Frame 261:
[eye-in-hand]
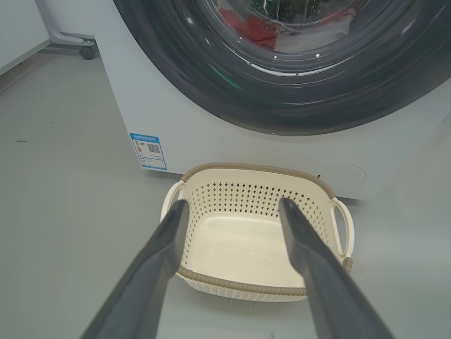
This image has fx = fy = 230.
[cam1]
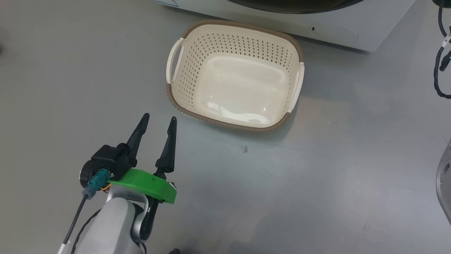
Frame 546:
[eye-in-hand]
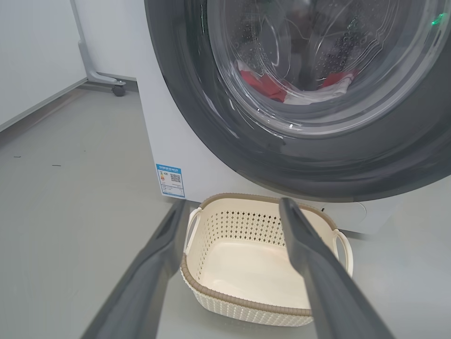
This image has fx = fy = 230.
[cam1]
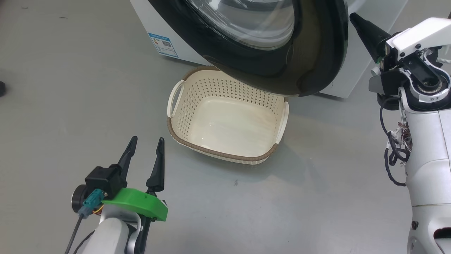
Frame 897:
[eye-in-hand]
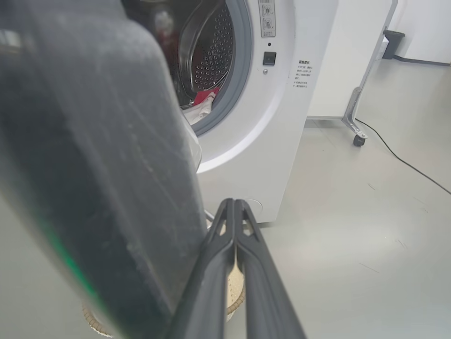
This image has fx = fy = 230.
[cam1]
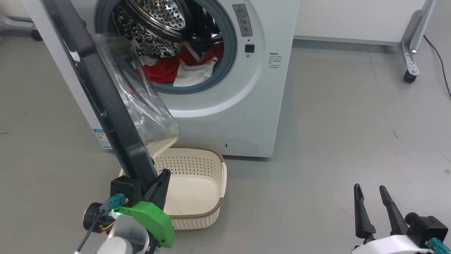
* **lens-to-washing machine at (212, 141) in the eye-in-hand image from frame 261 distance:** 463 mm
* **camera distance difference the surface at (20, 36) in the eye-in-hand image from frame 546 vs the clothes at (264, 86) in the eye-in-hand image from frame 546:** 343 mm
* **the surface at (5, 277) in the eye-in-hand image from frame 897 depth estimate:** 509 mm
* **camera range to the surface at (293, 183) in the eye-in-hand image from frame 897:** 823 mm
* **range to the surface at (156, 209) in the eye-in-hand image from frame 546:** 624 mm
